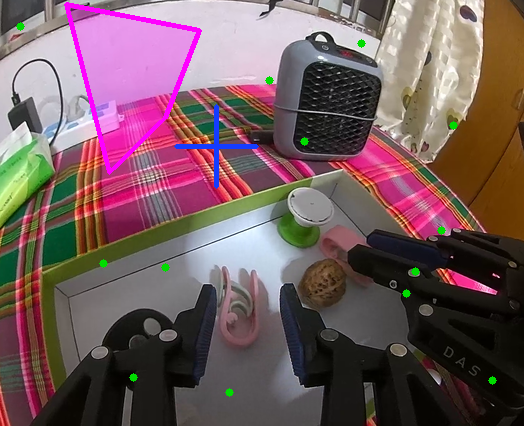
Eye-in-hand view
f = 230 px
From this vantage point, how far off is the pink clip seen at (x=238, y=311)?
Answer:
~12.0 cm
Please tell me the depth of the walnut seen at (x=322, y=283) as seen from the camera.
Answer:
~12.7 cm
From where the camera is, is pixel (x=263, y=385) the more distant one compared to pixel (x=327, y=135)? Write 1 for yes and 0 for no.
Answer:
0
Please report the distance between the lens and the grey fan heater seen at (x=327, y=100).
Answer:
~19.7 cm
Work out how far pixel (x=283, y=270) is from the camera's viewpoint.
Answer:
~15.6 cm
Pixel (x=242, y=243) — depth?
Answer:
~16.6 cm
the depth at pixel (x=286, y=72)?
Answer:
~18.5 cm
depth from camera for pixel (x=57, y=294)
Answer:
~9.7 cm
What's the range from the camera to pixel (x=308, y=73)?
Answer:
~17.9 cm
